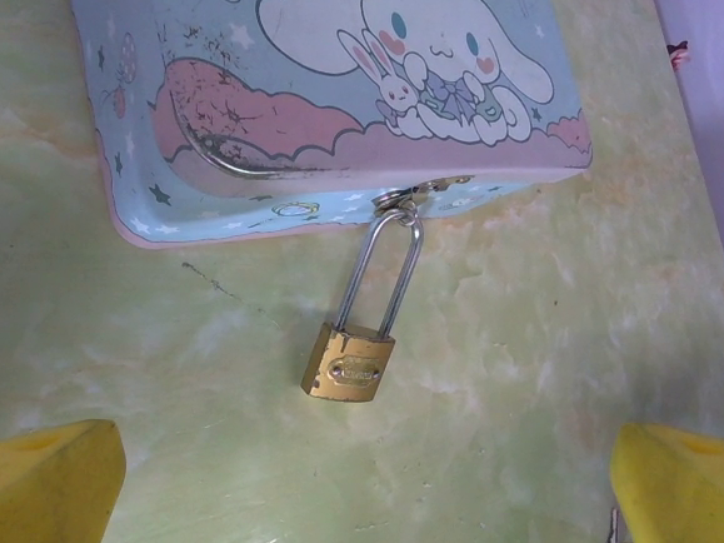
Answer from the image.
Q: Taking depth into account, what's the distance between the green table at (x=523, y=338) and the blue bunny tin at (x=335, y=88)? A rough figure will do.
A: Approx. 20 cm.
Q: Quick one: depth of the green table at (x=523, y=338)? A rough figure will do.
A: Approx. 27 cm.
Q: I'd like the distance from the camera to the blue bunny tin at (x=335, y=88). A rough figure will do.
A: Approx. 12 cm.
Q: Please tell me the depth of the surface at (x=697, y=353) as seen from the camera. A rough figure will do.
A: Approx. 41 cm.
